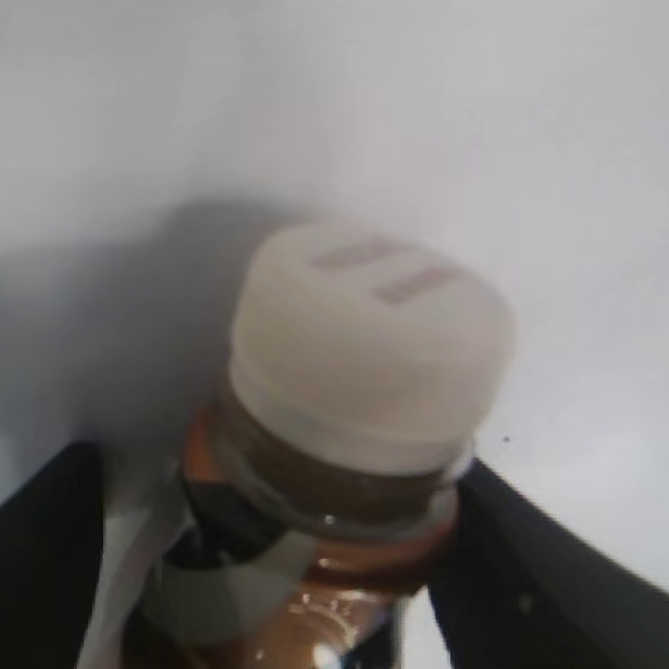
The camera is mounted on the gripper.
Report the horizontal and vertical correction that brings the gripper in line with the bottle at [324, 463]. right 0.2 inches, then up 1.2 inches
The bottle at [324, 463] — depth? 3.0 inches
